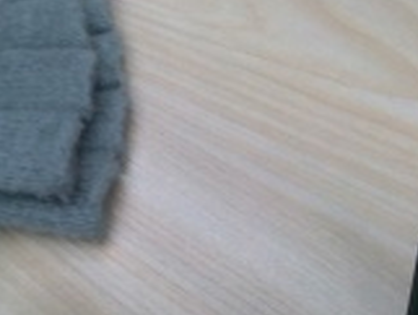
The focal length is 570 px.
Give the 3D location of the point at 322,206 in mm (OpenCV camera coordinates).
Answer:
(29, 13, 149)

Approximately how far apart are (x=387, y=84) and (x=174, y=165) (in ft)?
0.21

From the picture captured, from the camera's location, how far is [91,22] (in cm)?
18.0

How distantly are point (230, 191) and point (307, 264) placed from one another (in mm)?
28

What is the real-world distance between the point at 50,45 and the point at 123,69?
0.92 inches

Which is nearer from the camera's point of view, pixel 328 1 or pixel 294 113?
pixel 294 113

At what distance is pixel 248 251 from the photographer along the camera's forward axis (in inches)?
5.62

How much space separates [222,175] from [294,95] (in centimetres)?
3.4

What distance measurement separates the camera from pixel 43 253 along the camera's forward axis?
143mm

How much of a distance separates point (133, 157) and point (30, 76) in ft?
0.12

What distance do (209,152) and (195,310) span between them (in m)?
0.05

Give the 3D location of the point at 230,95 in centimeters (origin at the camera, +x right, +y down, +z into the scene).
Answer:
(0.5, -1.8, 17.1)

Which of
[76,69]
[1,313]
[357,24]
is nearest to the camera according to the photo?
[1,313]

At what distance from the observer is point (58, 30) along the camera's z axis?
16.8cm

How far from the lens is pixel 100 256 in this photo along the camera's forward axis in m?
0.14

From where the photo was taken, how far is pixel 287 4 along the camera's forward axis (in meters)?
0.19

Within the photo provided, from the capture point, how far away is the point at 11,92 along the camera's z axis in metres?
0.15

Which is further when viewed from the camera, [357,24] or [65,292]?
[357,24]

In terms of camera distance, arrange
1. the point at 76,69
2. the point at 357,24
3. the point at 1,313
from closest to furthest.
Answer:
the point at 1,313, the point at 76,69, the point at 357,24

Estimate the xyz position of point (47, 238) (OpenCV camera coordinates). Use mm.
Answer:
(-43, 22, 146)

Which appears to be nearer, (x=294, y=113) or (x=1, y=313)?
(x=1, y=313)

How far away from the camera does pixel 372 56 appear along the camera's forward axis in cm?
17.8

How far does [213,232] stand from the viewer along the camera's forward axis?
14.6 centimetres
